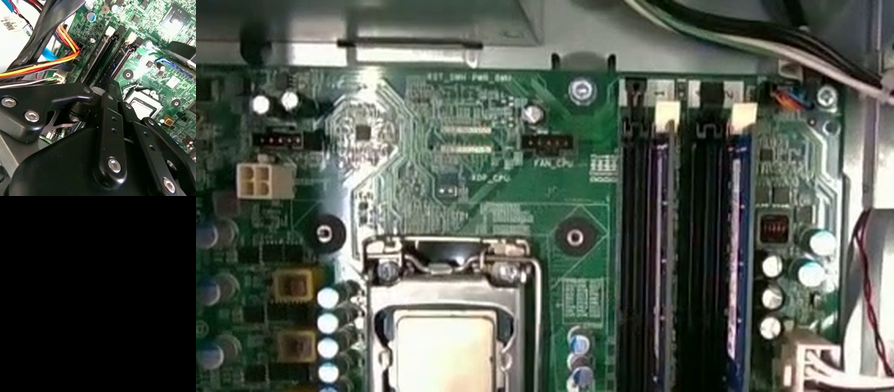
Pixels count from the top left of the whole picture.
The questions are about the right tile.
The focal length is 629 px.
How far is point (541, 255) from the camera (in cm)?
18.9
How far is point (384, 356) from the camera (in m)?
0.18
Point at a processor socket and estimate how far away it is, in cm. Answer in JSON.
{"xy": [449, 359], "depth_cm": 18.5}
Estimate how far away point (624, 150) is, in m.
0.18
